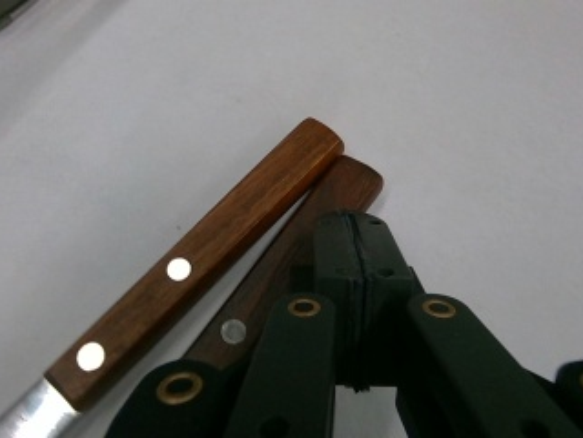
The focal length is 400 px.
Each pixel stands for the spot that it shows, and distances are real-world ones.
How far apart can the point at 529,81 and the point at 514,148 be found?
35 mm

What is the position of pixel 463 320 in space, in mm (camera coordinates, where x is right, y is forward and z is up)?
(29, 65, -17)

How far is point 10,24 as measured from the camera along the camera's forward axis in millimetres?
153

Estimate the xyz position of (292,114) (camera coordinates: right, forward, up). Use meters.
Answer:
(0.001, 0.138, 0.036)

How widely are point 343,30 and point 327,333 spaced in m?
0.135

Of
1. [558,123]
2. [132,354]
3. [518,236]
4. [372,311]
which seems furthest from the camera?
[558,123]

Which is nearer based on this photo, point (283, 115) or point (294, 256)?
point (294, 256)

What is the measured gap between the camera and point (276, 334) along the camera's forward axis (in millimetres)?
61

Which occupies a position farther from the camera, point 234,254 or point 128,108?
point 128,108

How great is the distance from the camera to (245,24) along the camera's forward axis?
15.7cm

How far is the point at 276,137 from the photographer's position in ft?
0.437

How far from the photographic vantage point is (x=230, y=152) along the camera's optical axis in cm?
13.0

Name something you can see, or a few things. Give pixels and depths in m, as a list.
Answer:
- dark wooden-handled fork (327, 205): 0.099 m

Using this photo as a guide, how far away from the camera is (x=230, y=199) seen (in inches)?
4.40

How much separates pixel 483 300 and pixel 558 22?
0.135m

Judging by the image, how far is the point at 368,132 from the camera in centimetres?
13.5

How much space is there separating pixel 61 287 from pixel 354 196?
0.083 meters

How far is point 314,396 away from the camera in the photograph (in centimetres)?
4.9
